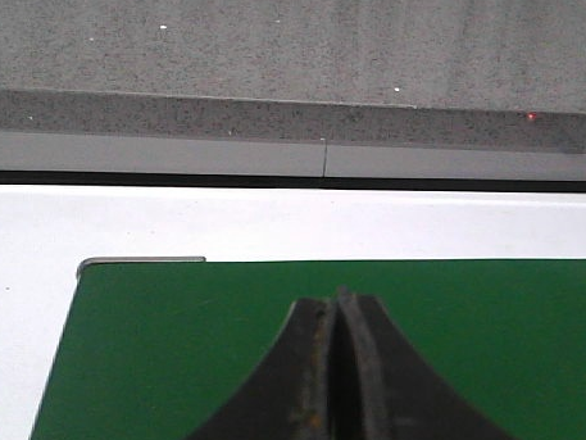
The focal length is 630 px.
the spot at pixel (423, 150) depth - 0.600 meters
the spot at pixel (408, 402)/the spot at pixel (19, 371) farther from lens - The spot at pixel (19, 371)
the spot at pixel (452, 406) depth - 0.076 meters
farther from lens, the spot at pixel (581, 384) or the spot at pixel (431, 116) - The spot at pixel (431, 116)
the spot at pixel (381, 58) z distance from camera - 0.639 meters
